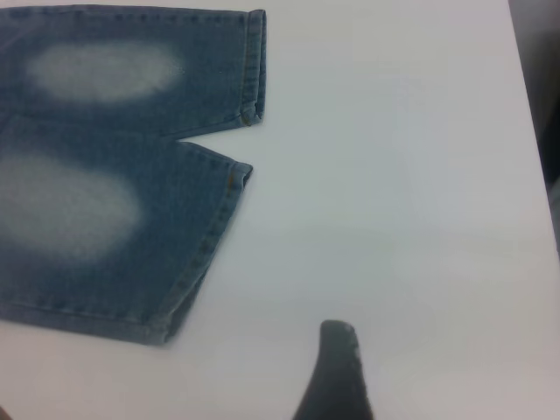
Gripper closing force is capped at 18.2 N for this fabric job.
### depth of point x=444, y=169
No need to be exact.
51 cm

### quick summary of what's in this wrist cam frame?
A pair of faded blue denim shorts or pants lies partly in view on a white table, with a dark gripper finger at the bottom edge.

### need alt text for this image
Blue denim garment with faded patches laid out on a plain white surface.

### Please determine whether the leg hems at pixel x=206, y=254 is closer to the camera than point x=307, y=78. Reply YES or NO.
YES

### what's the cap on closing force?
18.2 N

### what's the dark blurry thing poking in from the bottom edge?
Probably a gripper finger

